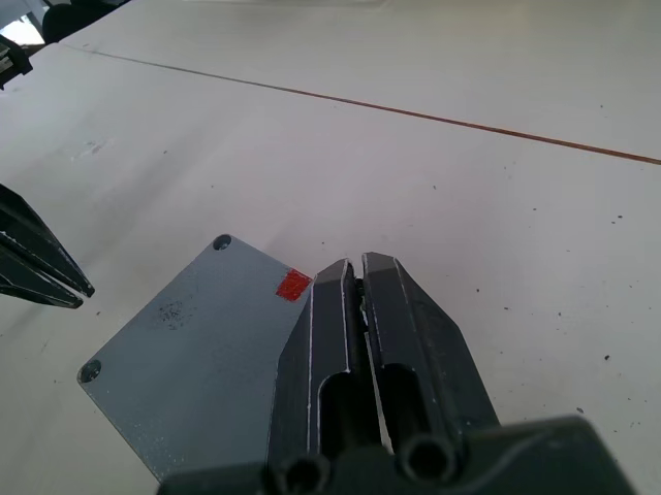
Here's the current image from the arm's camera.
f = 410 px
farther one between pixel (x=494, y=158) and pixel (x=44, y=332): Pixel (x=494, y=158).
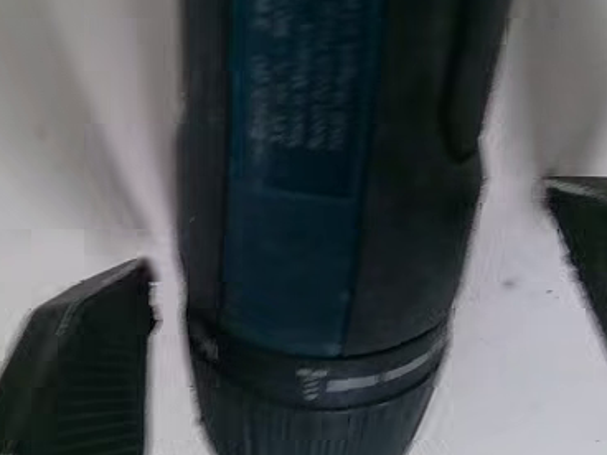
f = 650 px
farther one between pixel (x=568, y=12) and pixel (x=375, y=46): Pixel (x=568, y=12).
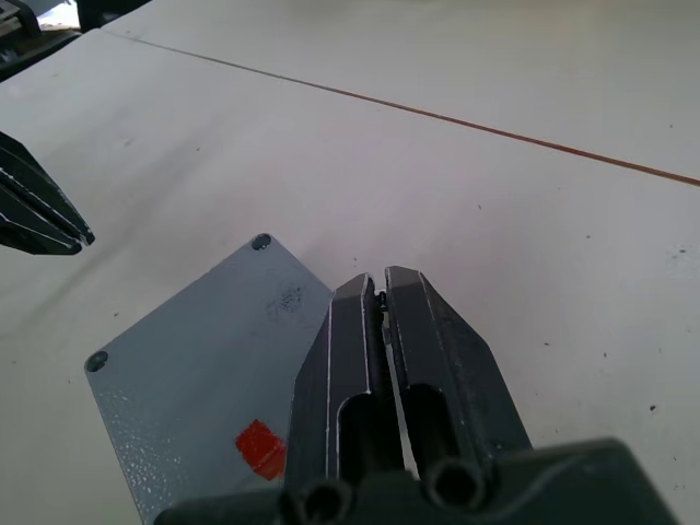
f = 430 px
farther one between pixel (x=97, y=293) and pixel (x=247, y=326): Pixel (x=97, y=293).
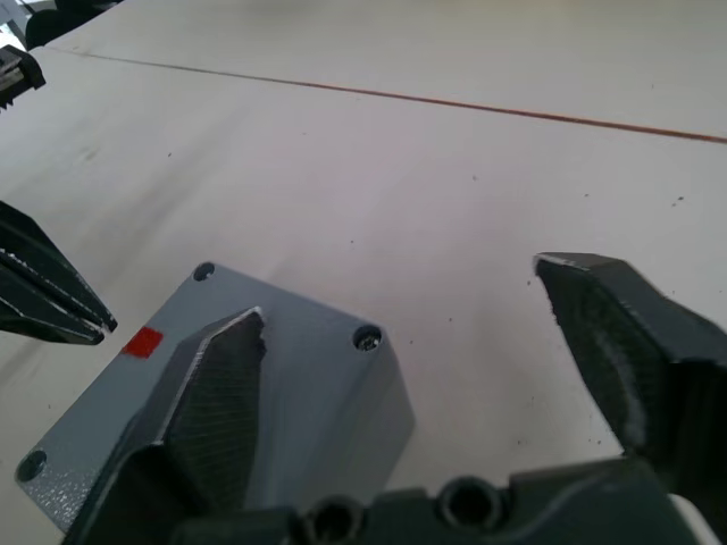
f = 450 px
farther one between pixel (x=375, y=106) and pixel (x=287, y=479): Pixel (x=375, y=106).
